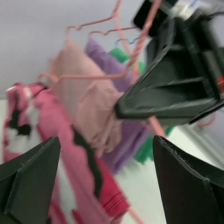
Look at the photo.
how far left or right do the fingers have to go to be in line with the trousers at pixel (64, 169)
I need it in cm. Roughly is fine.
The TCP must translate sideways to align with the trousers at pixel (64, 169), by 5 cm left.
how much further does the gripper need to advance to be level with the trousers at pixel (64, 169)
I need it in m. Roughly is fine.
Only counting the approach direction, the trousers at pixel (64, 169) is forward of the fingertip plane by 0.04 m.
